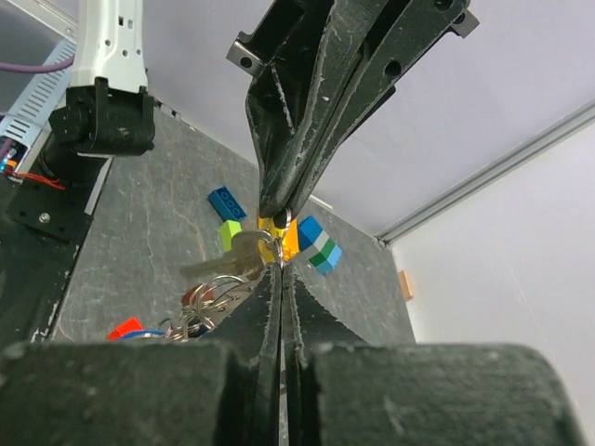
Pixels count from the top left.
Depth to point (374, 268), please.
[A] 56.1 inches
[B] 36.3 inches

B

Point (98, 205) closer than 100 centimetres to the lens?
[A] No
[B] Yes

B

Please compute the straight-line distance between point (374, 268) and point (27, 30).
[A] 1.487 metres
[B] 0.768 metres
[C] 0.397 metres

B

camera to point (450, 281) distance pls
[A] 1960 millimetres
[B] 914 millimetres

B

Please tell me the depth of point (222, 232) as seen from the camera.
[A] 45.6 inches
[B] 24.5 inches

B

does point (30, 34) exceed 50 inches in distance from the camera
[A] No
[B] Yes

A

